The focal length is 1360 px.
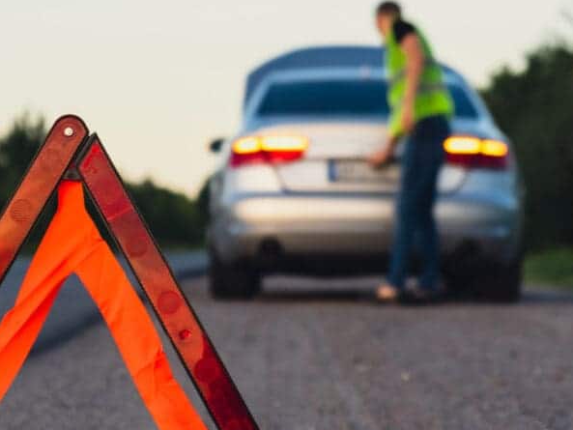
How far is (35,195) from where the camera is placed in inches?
116

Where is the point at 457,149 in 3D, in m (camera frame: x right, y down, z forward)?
(1.23, -0.47, 9.74)

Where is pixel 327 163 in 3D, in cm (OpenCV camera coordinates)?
(29, -36, 958)

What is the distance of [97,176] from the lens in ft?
9.63

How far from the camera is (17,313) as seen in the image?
3.09 meters

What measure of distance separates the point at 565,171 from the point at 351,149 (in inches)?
1286

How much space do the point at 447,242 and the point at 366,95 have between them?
1533 millimetres

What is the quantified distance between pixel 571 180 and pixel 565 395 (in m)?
36.6

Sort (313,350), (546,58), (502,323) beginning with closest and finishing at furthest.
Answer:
(313,350) → (502,323) → (546,58)

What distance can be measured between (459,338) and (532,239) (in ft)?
145

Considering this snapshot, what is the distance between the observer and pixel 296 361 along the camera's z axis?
692 cm

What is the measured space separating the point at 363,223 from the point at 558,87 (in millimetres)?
47608

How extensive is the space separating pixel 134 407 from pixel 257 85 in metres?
5.95

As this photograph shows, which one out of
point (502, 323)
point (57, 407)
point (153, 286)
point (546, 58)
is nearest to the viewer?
point (153, 286)

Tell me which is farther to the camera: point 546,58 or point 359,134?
point 546,58

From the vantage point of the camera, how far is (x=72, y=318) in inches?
363

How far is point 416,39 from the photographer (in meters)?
9.58

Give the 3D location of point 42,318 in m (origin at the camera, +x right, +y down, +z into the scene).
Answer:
(-0.56, 0.24, 3.15)

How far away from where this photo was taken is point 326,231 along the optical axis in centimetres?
954

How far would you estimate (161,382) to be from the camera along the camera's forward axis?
3010mm

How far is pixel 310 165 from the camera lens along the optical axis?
31.4 ft

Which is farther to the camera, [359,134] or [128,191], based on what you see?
[359,134]

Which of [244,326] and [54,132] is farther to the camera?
[244,326]
